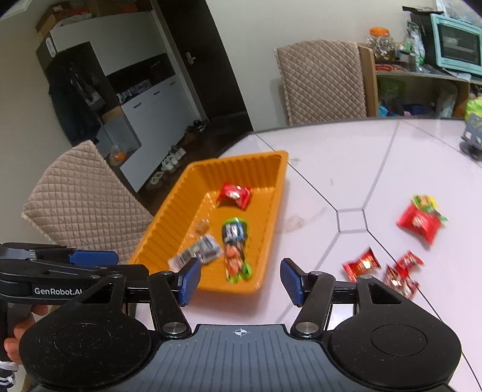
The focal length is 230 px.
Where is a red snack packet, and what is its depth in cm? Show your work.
Location: (241, 195)
Opposite edges: (220, 191), (249, 199)
Size in the image = sqrt((249 - 220)**2 + (199 - 191)**2) = 30 px
Physical size ~ 5.9 cm
Distance = focal length * physical size / size in the image = 230 * 5.9 / 30 = 45.2 cm
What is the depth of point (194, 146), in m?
2.707
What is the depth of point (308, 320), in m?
0.061
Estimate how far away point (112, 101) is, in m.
1.810
